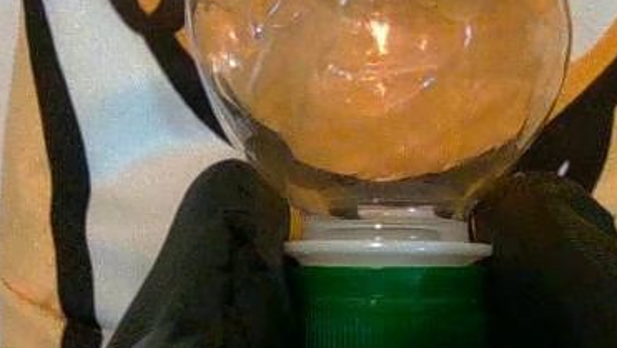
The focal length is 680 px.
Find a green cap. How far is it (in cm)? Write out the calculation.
Location: (394, 335)
Edges: (305, 342), (485, 341)
Apparent size = √((485 - 305)² + (342 - 341)²) = 180 px
Physical size ≈ 2.2 cm
Distance from the camera = focal length · physical size / apparent size = 680 · 2.2 / 180 = 8.3 cm
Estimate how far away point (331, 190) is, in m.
0.086
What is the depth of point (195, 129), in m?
0.110
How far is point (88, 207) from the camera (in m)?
0.105
